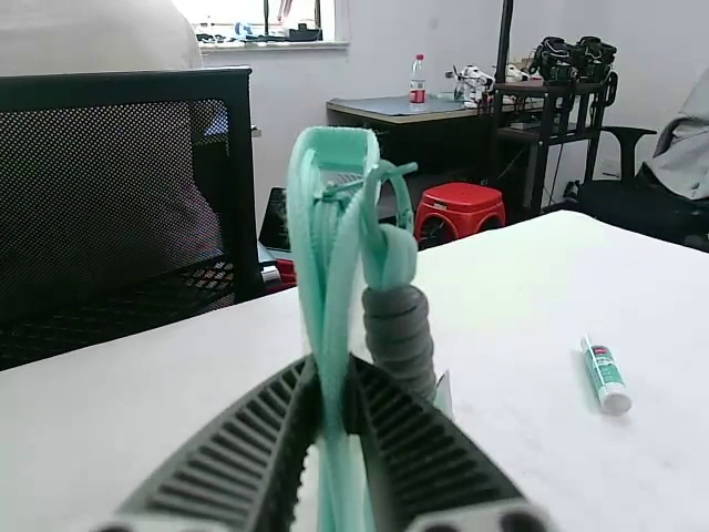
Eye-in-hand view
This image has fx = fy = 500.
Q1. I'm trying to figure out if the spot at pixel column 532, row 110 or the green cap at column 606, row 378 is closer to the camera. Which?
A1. the green cap at column 606, row 378

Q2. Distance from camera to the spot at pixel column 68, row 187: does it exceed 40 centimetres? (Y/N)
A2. Y

